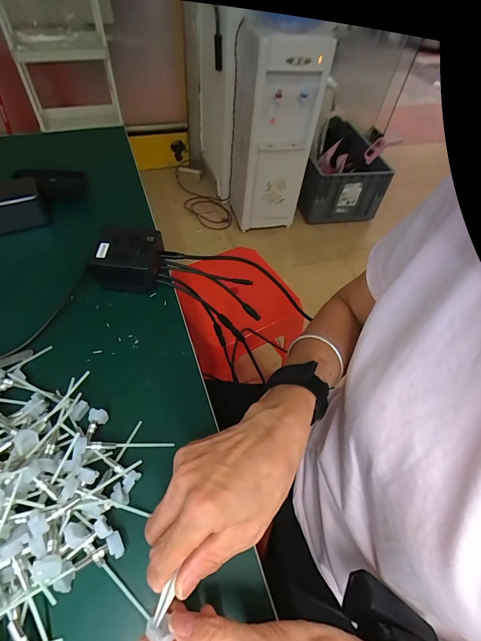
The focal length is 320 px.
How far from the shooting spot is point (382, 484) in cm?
25.8

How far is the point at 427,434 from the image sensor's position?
22.9cm

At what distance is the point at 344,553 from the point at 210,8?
2.57m

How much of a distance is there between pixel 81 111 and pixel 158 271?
1899 millimetres

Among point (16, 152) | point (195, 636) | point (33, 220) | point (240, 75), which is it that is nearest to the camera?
point (195, 636)

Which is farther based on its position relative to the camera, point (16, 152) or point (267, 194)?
point (267, 194)

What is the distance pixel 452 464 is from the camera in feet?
0.69

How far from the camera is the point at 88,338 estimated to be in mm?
382

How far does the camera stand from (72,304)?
0.41 m

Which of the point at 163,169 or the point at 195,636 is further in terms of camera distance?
the point at 163,169

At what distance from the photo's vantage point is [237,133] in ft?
5.51

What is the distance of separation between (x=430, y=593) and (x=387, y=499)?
0.06m

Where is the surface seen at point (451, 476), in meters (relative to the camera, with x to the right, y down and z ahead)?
(0.136, 0.101, 0.209)

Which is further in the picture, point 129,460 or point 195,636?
point 129,460

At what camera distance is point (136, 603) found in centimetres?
24.9

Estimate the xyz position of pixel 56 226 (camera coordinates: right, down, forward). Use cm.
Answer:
(-28.7, -14.6, 50.4)

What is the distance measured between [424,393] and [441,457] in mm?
43

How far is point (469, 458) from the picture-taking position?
0.655 feet

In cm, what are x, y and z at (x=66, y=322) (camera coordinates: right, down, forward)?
(-21.3, 0.2, 39.5)

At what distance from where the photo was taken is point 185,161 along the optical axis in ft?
7.46

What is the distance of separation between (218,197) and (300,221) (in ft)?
1.84

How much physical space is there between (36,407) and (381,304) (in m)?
0.34

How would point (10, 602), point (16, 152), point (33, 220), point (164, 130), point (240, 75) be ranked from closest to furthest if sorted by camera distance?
point (10, 602), point (33, 220), point (16, 152), point (240, 75), point (164, 130)
